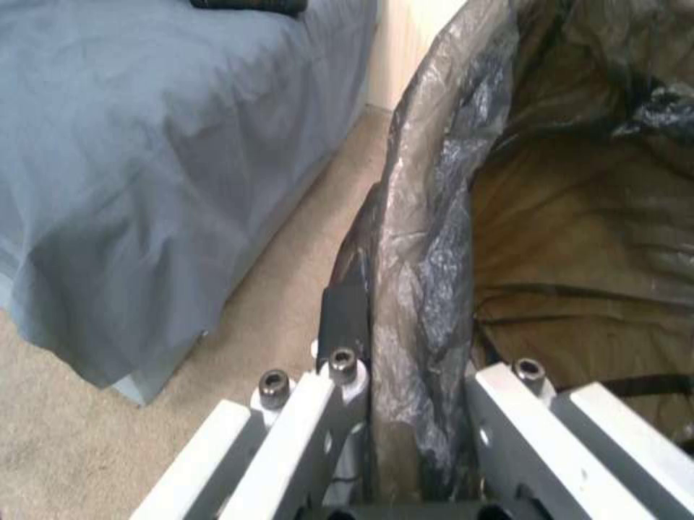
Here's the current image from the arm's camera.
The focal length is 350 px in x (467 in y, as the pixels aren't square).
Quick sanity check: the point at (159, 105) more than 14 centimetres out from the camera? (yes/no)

Yes

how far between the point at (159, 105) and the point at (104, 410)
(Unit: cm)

31.9 centimetres

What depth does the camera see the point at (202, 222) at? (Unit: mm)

That's 372 millimetres.

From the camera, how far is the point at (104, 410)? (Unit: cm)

The depth is 46.3 centimetres.

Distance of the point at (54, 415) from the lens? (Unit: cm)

The camera is 45.0 centimetres from the point at (54, 415).

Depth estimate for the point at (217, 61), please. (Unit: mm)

That's 407 millimetres.

